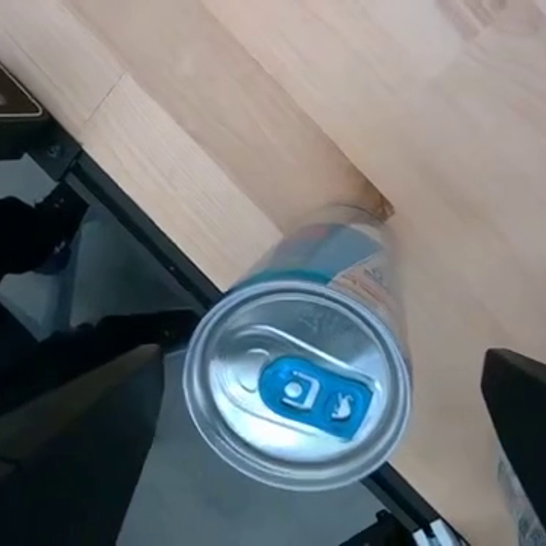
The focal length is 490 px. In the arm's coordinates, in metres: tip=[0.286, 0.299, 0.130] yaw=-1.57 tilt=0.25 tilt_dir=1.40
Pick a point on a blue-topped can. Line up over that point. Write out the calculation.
Blue-topped can: at (298, 366)
Where the gripper would land: (328, 354)
Offset right in the picture ≈ -0.007 m
Offset up in the picture ≈ -0.003 m
Picture right, in the arm's axes = (cos(yaw), sin(yaw)) = (cos(-1.57), sin(-1.57)) = (0.001, -1.000)
Picture up, in the arm's axes = (-sin(yaw), cos(yaw)) = (1.000, 0.001)
Move = offset right × picture right + offset up × picture up = -0.007 × (0.001, -1.000) + (-0.003) × (1.000, 0.001) = (-0.003, 0.007) m
Goal = tip + move = (0.286, 0.299) + (-0.003, 0.007) = (0.283, 0.306) m
Length of the move = √((-0.003)² + 0.007²) = 0.008 m
Lined up to begin with (within 0.02 m)? 0.008 < 0.02, so yes
